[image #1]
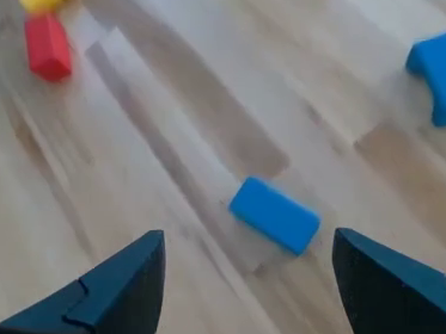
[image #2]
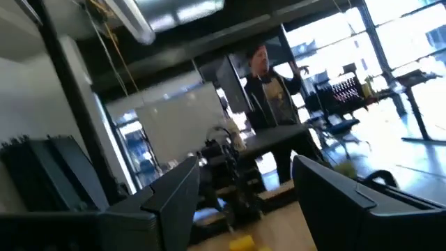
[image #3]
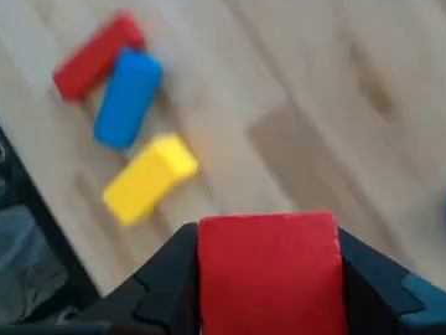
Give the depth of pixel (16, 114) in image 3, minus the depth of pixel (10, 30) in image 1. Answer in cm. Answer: -9.8 centimetres
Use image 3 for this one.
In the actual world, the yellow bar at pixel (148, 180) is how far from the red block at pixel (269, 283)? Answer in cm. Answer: ~19.2 centimetres
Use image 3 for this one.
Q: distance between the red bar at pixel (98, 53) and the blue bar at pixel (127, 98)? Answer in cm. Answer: ~4.5 centimetres
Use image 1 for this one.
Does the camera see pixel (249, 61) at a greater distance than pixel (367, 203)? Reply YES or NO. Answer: YES
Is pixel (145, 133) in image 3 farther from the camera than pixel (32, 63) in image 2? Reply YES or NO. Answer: NO
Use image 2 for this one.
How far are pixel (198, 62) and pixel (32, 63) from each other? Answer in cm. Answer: ~199.1 centimetres
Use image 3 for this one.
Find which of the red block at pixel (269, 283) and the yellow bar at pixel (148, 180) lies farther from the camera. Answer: the yellow bar
